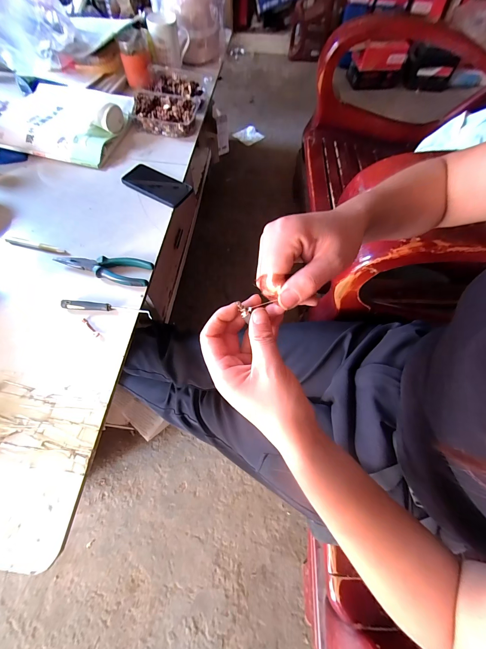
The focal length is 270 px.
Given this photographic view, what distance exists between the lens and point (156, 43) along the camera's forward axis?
0.730 meters

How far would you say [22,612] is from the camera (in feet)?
2.024

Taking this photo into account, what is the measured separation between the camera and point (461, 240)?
0.422 meters

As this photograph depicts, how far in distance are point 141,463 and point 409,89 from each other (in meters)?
2.479

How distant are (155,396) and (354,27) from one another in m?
1.192

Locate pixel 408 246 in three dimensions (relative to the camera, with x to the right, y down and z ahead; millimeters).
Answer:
(265, -124, 432)

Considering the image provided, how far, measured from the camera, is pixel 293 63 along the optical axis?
64.02 inches

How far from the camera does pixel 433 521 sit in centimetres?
32.4

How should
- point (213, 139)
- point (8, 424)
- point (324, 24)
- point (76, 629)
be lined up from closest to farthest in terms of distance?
point (8, 424)
point (76, 629)
point (213, 139)
point (324, 24)

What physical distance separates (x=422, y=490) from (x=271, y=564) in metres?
0.572

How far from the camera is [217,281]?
1.005 metres

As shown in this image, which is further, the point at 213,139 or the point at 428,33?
the point at 213,139

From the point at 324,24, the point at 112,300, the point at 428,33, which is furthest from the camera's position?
the point at 324,24

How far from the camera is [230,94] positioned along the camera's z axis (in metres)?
1.438

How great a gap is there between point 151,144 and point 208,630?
1.169 metres

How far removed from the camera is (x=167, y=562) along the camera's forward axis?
0.674 metres

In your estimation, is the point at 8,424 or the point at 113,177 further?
the point at 113,177

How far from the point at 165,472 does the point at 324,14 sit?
2.527m

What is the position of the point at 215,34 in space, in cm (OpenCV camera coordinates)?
(-8.1, -86.2, 80.4)

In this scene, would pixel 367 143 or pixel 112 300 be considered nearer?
pixel 112 300

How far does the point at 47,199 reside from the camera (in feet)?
1.905

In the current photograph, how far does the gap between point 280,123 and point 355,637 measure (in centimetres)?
189.9

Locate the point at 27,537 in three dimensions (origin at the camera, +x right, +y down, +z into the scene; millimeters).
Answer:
(-274, 270, 343)
